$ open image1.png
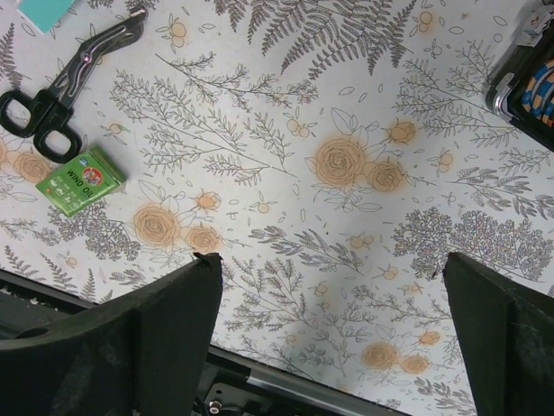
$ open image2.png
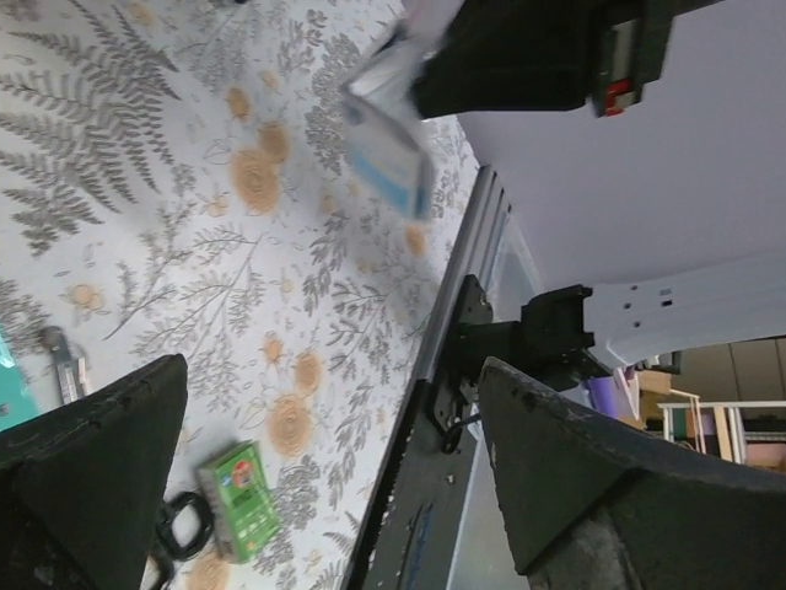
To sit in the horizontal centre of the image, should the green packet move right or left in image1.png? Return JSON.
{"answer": "right"}
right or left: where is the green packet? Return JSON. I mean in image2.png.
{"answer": "left"}
